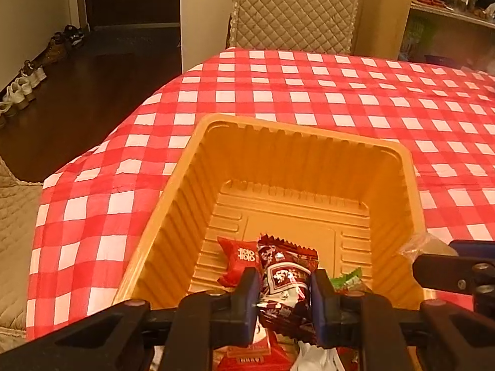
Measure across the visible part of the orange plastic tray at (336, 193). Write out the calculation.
Physical size ≈ 22.1 cm
Edge pixels: (153, 211), (422, 211)
Size in the image = 422 − 153 = 269 px
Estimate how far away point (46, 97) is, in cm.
189.5
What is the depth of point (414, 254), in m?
0.200
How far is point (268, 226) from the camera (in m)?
0.358
